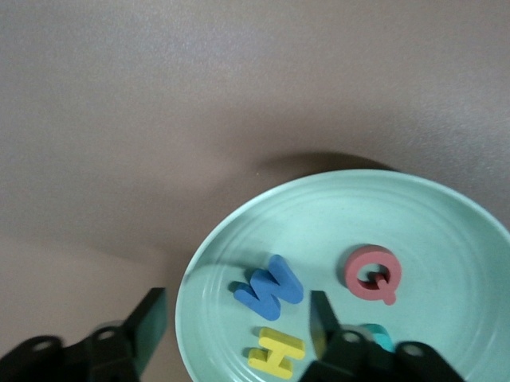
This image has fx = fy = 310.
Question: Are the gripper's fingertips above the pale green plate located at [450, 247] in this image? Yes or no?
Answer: No.

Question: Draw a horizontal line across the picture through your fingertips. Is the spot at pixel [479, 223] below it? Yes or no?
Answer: No.

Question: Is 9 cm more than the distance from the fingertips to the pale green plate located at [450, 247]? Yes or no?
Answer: No.

